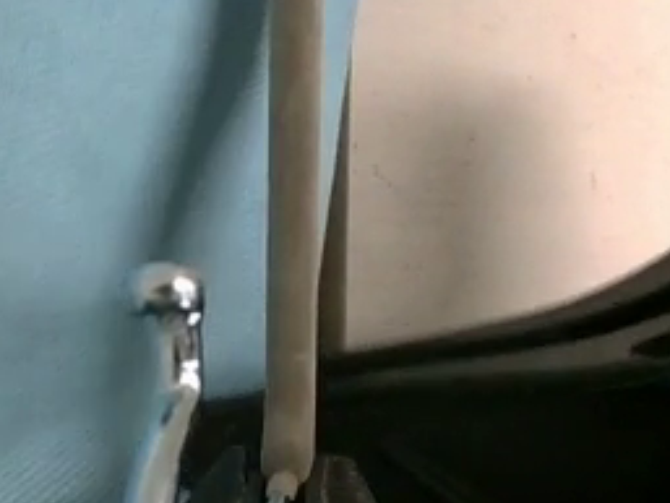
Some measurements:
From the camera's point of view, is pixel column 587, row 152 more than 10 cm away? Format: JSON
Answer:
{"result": true}
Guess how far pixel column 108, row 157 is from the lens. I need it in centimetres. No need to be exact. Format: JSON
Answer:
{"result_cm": 15}
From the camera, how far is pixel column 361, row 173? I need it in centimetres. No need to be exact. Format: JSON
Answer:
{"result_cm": 21}
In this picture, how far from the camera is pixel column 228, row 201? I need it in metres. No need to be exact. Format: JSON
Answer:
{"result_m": 0.17}
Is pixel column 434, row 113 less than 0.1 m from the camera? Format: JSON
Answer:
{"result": false}
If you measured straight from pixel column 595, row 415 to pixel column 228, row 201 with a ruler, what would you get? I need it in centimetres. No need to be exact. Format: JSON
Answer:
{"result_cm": 7}
